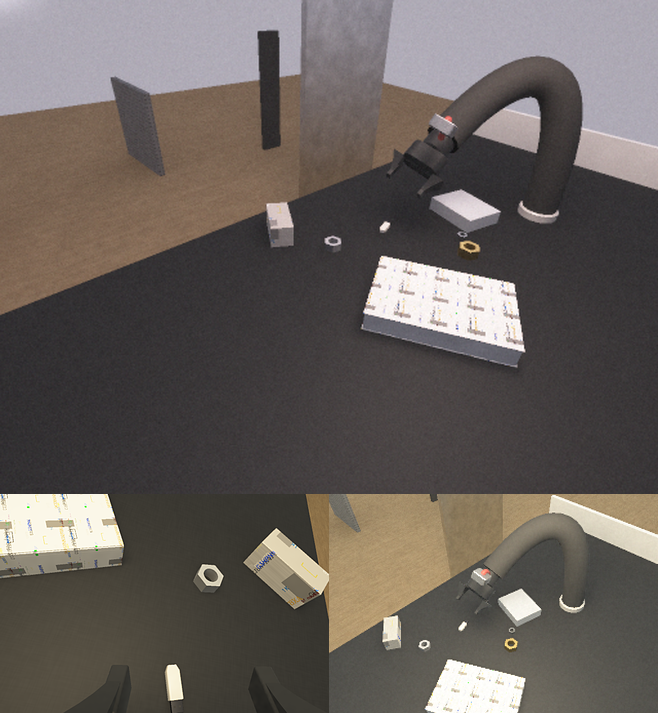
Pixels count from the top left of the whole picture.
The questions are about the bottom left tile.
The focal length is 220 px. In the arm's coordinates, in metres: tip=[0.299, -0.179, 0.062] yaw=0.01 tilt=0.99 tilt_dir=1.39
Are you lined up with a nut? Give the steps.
Nut: pixel (211, 575)
Spot straight below the gripper: (151, 693)
Gap right in the image ~ 0.074 m
Gap up in the image ~ 0.154 m
Image right, in the arm's axes = (cos(yaw), sin(yaw)) = (cos(0.01), sin(0.01)) = (1.000, 0.010)
Image up, in the arm's axes = (-sin(yaw), cos(yaw)) = (-0.010, 1.000)
Move = gap right * image right + gap up * image up = 0.074 * (1.000, 0.010) + 0.154 * (-0.010, 1.000) = (0.072, 0.155) m
New position = tip + move = (0.299, -0.179) + (0.072, 0.155) = (0.371, -0.024) m
Distance to move = sqrt(0.072**2 + 0.155**2) = 0.171 m
Lined up (within 0.02 m)? 0.171 >= 0.02, so no
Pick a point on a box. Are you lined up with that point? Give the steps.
Box: pixel (287, 569)
Spot straight below the gripper: (151, 693)
Gap right in the image ~ 0.170 m
Gap up in the image ~ 0.160 m
Image right, in the arm's axes = (cos(yaw), sin(yaw)) = (cos(0.01), sin(0.01)) = (1.000, 0.010)
Image up, in the arm's axes = (-sin(yaw), cos(yaw)) = (-0.010, 1.000)
Move = gap right * image right + gap up * image up = 0.170 * (1.000, 0.010) + 0.160 * (-0.010, 1.000) = (0.168, 0.162) m
New position = tip + move = (0.299, -0.179) + (0.168, 0.162) = (0.467, -0.017) m
Distance to move = sqrt(0.168**2 + 0.162**2) = 0.233 m
Lined up (within 0.02 m)? 0.233 >= 0.02, so no
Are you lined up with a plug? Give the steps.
Plug: pixel (174, 688)
Spot straight below the gripper: (151, 693)
Gap right in the image ~ 0.021 m
Gap up in the image ~ 0.005 m
Image right, in the arm's axes = (cos(yaw), sin(yaw)) = (cos(0.01), sin(0.01)) = (1.000, 0.010)
Image up, in the arm's axes = (-sin(yaw), cos(yaw)) = (-0.010, 1.000)
Move = gap right * image right + gap up * image up = 0.021 * (1.000, 0.010) + 0.005 * (-0.010, 1.000) = (0.021, 0.005) m
New position = tip + move = (0.299, -0.179) + (0.021, 0.005) = (0.320, -0.174) m
Distance to move = sqrt(0.021**2 + 0.005**2) = 0.022 m
Lined up (within 0.02 m)? 0.022 >= 0.02, so no
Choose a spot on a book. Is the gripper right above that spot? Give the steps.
Book: pixel (32, 535)
Spot straight below the gripper: (151, 693)
Gap right in the image ~ -0.132 m
Gap up in the image ~ 0.139 m
Image right, in the arm's axes = (cos(yaw), sin(yaw)) = (cos(0.01), sin(0.01)) = (1.000, 0.010)
Image up, in the arm's axes = (-sin(yaw), cos(yaw)) = (-0.010, 1.000)
Move = gap right * image right + gap up * image up = -0.132 * (1.000, 0.010) + 0.139 * (-0.010, 1.000) = (-0.133, 0.138) m
New position = tip + move = (0.299, -0.179) + (-0.133, 0.138) = (0.166, -0.041) m
Distance to move = sqrt((-0.133)**2 + 0.138**2) = 0.192 m
Lined up (within 0.02 m)? 0.192 >= 0.02, so no
